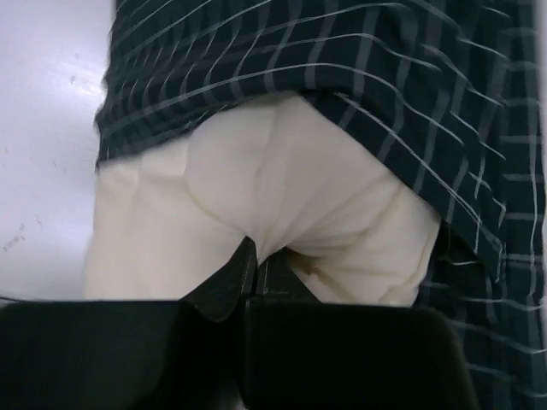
distance from camera to the spot at [74, 237] (cm)?
~40.6 cm

which of the spot at [50, 246] and the spot at [378, 384] does the camera see from farther away
The spot at [50, 246]

Check whether the distance from the camera to the spot at [26, 239] is below 100 cm. Write 1 for yes and 0 for no.
1

So is the spot at [17, 101] further from the camera than 20 cm, would you say? Write 1 for yes and 0 for no.
1

How far into the scene is the spot at [57, 269], counting from the camera (cm)?
~41.2 cm

quick q: the spot at [93, 96] under 23 cm from the cam? Write 1 for yes and 0 for no.
0

